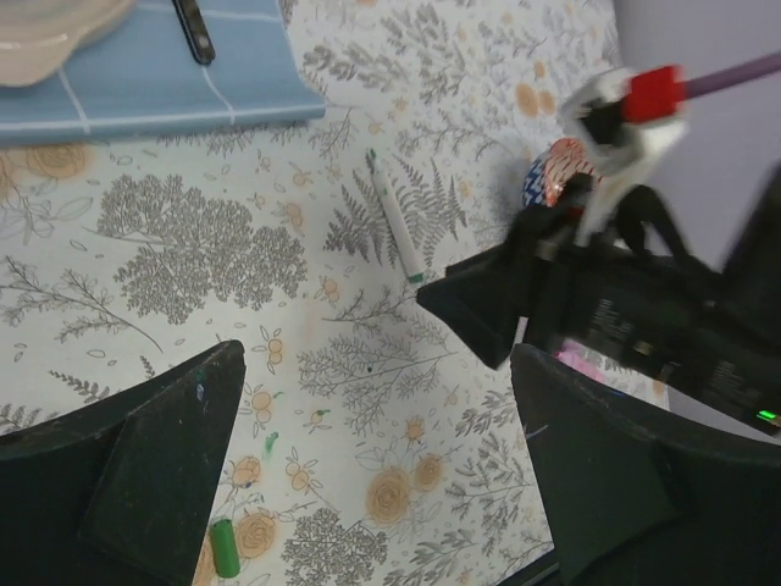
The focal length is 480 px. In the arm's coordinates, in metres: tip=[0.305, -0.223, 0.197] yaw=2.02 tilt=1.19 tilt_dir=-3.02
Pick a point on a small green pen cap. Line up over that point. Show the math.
Small green pen cap: at (221, 534)
Spot straight below the gripper: (194, 371)
Offset right in the image: about 0.021 m
Offset up in the image: about -0.094 m
Image right, in the arm's axes = (cos(yaw), sin(yaw)) = (cos(2.02), sin(2.02)) = (-0.434, 0.901)
Image up, in the arm's axes = (-sin(yaw), cos(yaw)) = (-0.901, -0.434)
Move = offset right * image right + offset up * image up = 0.021 * (-0.434, 0.901) + (-0.094) * (-0.901, -0.434) = (0.076, 0.060) m
Target = tip + move = (0.305, -0.223) + (0.076, 0.060) = (0.381, -0.163) m
Length of the move = sqrt(0.076^2 + 0.060^2) = 0.097 m
Lined up already (within 0.02 m)? 0.097 >= 0.02, so no
